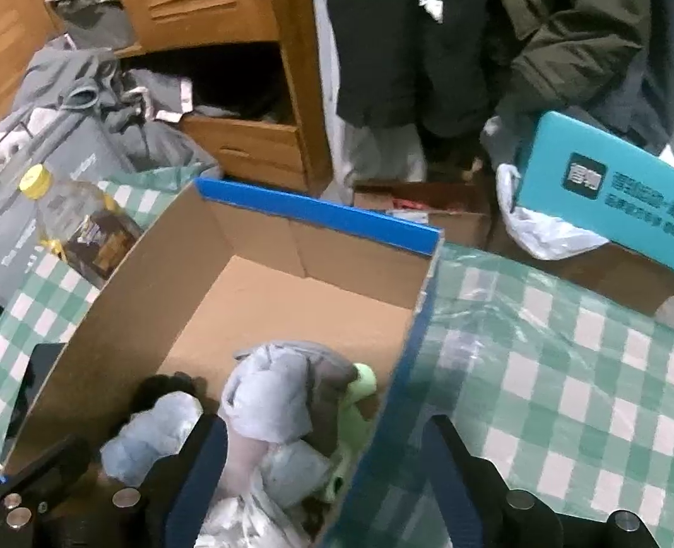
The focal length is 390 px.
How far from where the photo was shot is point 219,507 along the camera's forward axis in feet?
0.694

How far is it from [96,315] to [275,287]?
173 millimetres

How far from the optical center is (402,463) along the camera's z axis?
0.261m

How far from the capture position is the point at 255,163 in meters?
0.902

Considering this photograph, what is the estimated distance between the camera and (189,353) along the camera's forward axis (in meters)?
0.347

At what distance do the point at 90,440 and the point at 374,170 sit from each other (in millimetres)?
690

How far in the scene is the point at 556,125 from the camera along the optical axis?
0.388 meters

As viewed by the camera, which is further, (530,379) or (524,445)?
(530,379)

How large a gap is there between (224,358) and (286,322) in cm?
6.7

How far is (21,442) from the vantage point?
198 mm

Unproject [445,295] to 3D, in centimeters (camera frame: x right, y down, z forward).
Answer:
(9.8, 1.8, 34.3)

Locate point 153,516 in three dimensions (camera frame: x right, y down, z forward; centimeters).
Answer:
(-3.8, 4.9, 6.3)

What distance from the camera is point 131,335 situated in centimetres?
30.0

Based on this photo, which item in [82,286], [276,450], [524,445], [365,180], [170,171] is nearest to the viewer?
[276,450]

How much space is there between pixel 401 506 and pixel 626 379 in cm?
24.1

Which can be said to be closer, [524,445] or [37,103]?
[524,445]

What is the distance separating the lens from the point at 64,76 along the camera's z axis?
0.607 m

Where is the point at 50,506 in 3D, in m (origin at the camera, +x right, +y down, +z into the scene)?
(-0.101, 0.077, 0.090)

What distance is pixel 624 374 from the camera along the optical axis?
0.283 m

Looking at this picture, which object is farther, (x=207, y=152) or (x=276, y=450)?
(x=207, y=152)

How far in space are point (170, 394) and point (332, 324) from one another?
153 mm

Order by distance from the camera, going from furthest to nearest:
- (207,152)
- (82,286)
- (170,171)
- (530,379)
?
(207,152)
(170,171)
(82,286)
(530,379)

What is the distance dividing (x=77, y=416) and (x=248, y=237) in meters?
0.225
